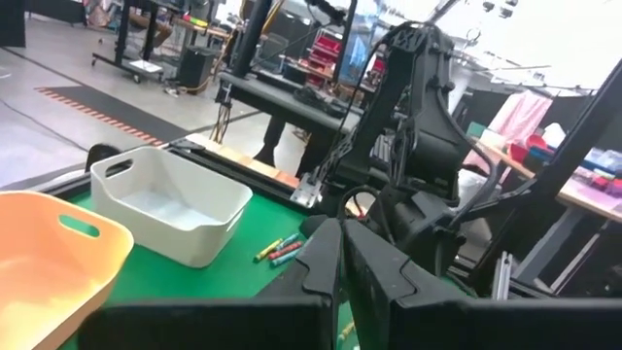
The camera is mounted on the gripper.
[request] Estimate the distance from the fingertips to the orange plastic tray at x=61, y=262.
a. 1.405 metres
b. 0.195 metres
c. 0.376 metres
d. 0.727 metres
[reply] c
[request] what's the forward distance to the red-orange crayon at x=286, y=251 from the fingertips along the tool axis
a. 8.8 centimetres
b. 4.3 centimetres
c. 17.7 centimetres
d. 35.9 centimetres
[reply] d
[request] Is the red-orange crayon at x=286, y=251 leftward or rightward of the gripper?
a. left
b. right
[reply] a
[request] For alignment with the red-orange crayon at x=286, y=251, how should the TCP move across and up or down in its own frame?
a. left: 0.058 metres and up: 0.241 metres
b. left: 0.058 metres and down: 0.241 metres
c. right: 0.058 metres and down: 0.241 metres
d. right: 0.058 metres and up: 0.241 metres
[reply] b
